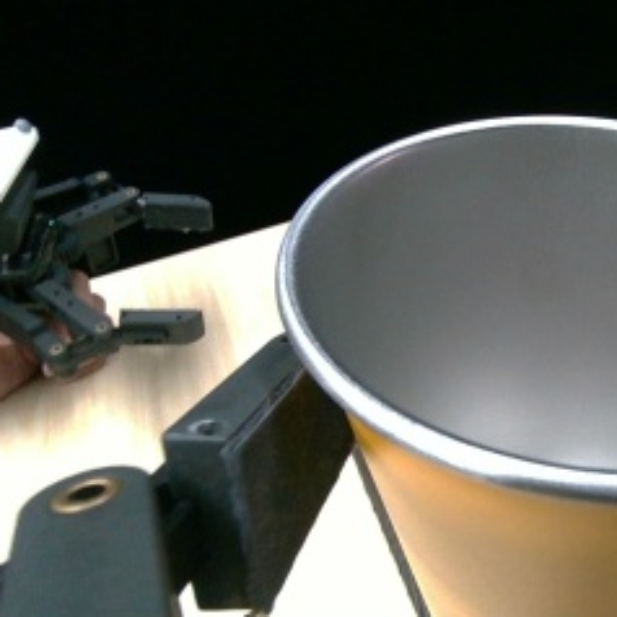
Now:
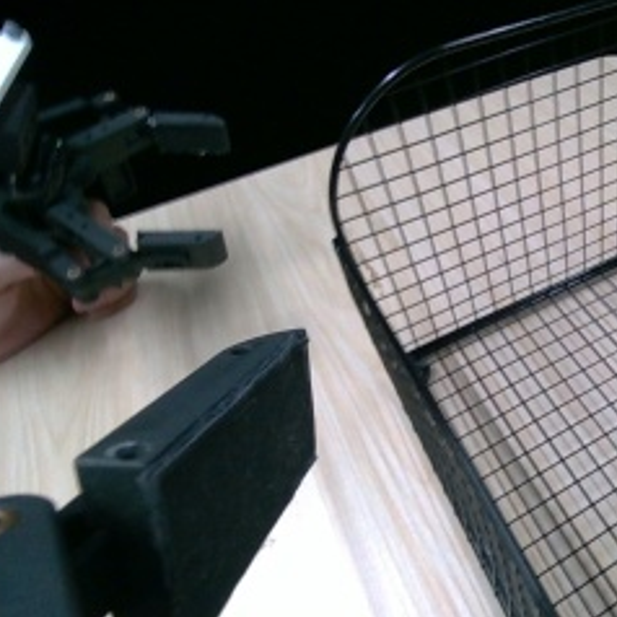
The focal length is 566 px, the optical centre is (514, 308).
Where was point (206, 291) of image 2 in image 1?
[176, 357]
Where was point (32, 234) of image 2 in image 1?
[15, 308]
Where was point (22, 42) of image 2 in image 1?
[30, 136]
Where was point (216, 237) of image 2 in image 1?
[196, 316]
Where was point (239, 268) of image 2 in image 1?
[211, 335]
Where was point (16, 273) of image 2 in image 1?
out of view
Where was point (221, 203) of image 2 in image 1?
[196, 267]
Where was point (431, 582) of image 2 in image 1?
out of view
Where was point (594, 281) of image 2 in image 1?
hidden
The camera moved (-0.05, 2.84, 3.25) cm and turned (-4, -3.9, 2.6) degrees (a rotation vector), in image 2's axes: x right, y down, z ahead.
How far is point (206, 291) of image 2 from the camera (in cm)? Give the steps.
In image 1: (176, 357)
Lens distortion: small
Corrected for the turn = (176, 357) rotated by (4, 3.9, -2.6) degrees = (229, 330)
Parallax in y = 330 - 291 = 39 px
Pixels from centre = 330 - 308 = 22 px
Depth = (focal length * move down - pixels from centre * move ahead) / parallax = (566 * 2.84 - 22 * 3.25) / 39 = (1607.44 - 71.5) / 39 = 1535.94 / 39 = 39.4 cm
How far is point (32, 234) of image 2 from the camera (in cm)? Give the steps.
In image 1: (15, 308)
Lens distortion: too large to triangulate
Depth ~ 27.4 cm
